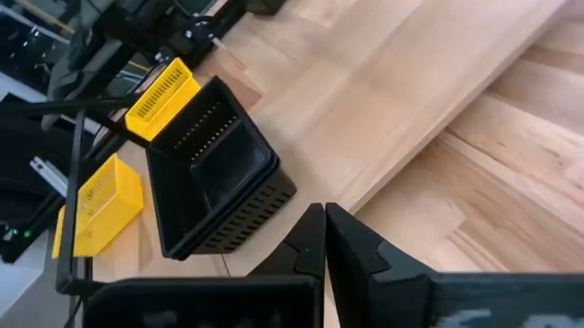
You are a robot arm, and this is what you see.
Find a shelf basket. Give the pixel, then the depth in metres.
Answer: <214, 186>, 0.317 m
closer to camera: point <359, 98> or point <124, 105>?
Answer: That would be point <359, 98>.
